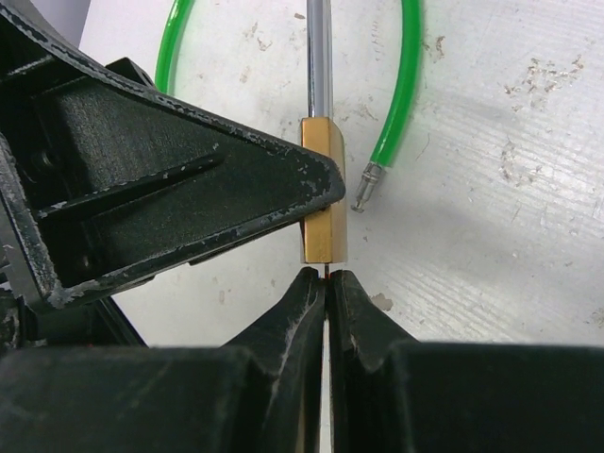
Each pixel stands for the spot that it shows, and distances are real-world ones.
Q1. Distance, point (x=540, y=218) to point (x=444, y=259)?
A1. approx. 5.7 centimeters

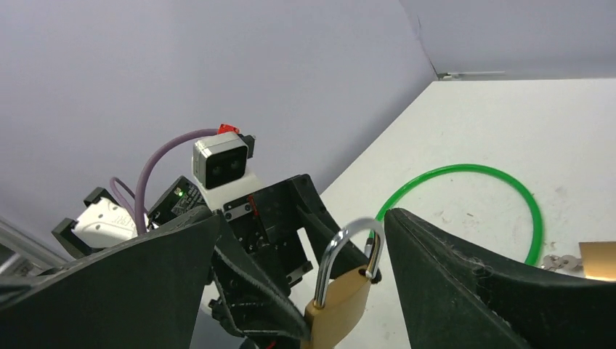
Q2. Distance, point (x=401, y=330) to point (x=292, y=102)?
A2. approx. 57.1 centimeters

